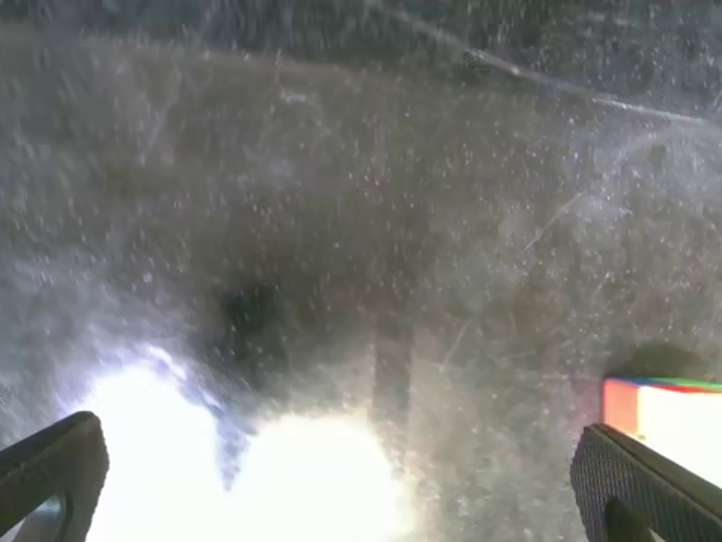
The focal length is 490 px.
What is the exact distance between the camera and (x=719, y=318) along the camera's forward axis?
281mm

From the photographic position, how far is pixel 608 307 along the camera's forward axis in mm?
264

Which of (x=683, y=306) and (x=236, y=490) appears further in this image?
(x=683, y=306)

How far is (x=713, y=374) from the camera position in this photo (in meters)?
0.277

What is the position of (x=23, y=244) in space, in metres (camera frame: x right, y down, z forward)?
(-0.142, -0.011, 0.200)

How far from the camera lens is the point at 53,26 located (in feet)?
0.681

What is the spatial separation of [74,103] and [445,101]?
17.2 cm

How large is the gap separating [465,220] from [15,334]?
20.8 cm

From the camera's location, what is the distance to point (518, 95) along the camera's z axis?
0.260 metres

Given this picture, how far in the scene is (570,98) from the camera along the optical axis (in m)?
0.267

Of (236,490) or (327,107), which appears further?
(327,107)

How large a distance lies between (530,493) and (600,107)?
205 millimetres

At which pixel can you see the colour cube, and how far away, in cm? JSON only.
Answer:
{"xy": [692, 438], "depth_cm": 21.5}

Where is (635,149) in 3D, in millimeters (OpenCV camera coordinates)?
(150, -66, 275)

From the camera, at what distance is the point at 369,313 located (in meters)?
0.233

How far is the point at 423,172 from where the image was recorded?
0.802 feet

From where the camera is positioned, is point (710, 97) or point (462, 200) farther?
point (710, 97)

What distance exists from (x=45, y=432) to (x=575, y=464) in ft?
0.321
